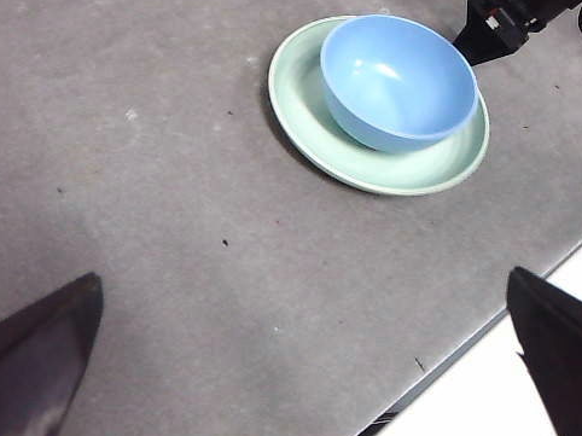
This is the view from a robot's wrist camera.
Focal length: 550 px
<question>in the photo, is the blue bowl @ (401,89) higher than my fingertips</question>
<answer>Yes.</answer>
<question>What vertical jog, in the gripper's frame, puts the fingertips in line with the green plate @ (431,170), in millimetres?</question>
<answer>Go 106mm down.</answer>
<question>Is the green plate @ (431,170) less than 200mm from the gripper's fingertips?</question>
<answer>No.</answer>
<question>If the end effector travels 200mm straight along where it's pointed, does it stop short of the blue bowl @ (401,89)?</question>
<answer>Yes.</answer>
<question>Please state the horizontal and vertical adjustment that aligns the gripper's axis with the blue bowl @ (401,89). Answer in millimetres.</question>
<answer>Go 85mm right and 50mm down.</answer>
